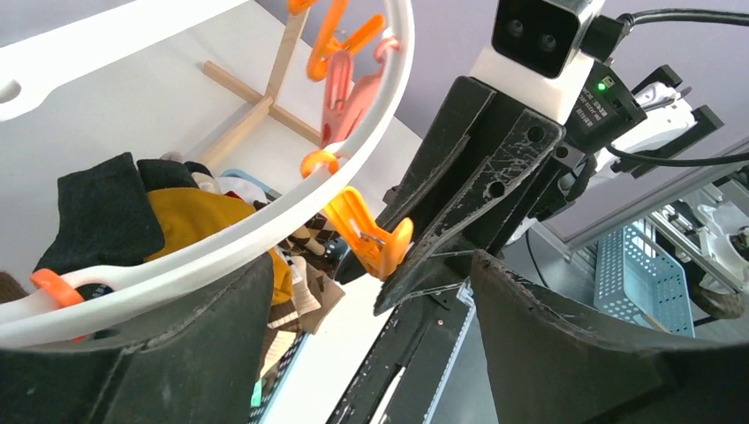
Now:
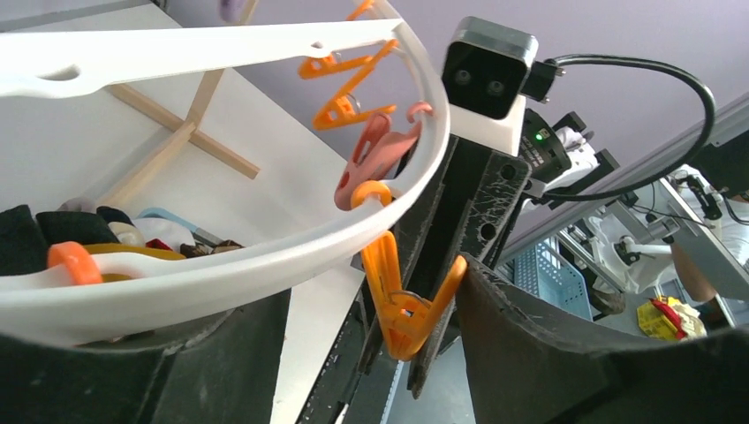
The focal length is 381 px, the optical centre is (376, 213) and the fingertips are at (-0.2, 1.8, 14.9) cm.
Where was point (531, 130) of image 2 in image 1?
[593, 80]
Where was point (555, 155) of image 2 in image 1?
[621, 106]
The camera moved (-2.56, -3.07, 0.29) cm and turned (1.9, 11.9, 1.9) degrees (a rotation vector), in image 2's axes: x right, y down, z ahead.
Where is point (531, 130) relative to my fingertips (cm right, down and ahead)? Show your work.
Match in image 1: (593, 80)
Lens distortion: small
Without the rotation = (593, 80) rotated by (-1.9, -11.9, -1.9) degrees = (493, 100)
Parallax in x = 493 − 531 = -38 px
Pixels from centre = 493 − 376 = 117 px
Depth = (focal length × move right − pixels from centre × move ahead) / parallax = (381 × (-2.56) − 117 × 0.29) / (-38) = (-975.36 − 33.93) / (-38) = -1009.29 / (-38) = 26.6 cm
Right of the camera = (x − centre x) × depth / focal length = (531 − 376) × 26.6 / 381 = 10.8 cm
Down from the camera = (y − centre y) × depth / focal length = (130 − 213) × 26.6 / 381 = -5.8 cm
From the fingertips = (right, down, depth) − fingertips = (10.8, -5.8, 26.6) − (-0.2, 1.8, 14.9) = (11.0, -7.6, 11.7) cm
Between the fingers? no
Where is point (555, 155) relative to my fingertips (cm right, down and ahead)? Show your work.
Match in image 1: (621, 106)
Lens distortion: small
Without the rotation = (621, 106) rotated by (-1.9, -11.9, -1.9) degrees = (517, 123)
Parallax in x = 517 − 555 = -38 px
Pixels from centre = 517 − 376 = 141 px
Depth = (focal length × move right − pixels from centre × move ahead) / parallax = (381 × (-2.56) − 141 × 0.29) / (-38) = (-975.36 − 40.89) / (-38) = -1016.25 / (-38) = 26.7 cm
Right of the camera = (x − centre x) × depth / focal length = (555 − 376) × 26.7 / 381 = 12.5 cm
Down from the camera = (y − centre y) × depth / focal length = (155 − 213) × 26.7 / 381 = -4.1 cm
From the fingertips = (right, down, depth) − fingertips = (12.5, -4.1, 26.7) − (-0.2, 1.8, 14.9) = (12.7, -5.9, 11.8) cm
Between the fingers? no
